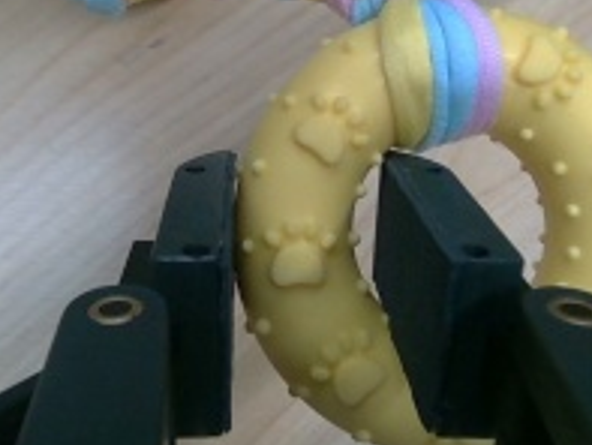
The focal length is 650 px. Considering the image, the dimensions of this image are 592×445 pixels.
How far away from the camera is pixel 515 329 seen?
0.245ft

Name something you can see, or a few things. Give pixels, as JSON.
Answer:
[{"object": "yellow rubber ring", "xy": [332, 305]}]

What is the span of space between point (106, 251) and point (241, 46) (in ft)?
0.278

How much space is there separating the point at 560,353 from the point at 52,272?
0.167 metres

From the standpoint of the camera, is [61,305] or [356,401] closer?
[356,401]

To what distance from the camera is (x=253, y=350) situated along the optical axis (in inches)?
7.87

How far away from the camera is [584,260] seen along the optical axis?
0.097 meters

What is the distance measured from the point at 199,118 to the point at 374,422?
0.144 metres

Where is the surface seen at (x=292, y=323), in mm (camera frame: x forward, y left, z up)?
(92, 1, -14)

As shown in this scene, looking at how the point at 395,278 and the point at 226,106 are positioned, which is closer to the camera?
the point at 395,278

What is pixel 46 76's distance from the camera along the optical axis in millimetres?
215

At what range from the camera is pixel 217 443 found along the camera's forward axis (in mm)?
192

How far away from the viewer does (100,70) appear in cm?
21.7

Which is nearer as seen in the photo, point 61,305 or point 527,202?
point 61,305

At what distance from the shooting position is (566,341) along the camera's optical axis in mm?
68

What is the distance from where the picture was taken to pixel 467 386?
0.264 feet

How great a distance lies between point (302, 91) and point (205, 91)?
0.435ft

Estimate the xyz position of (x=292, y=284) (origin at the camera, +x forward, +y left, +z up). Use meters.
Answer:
(0.091, 0.001, -0.008)
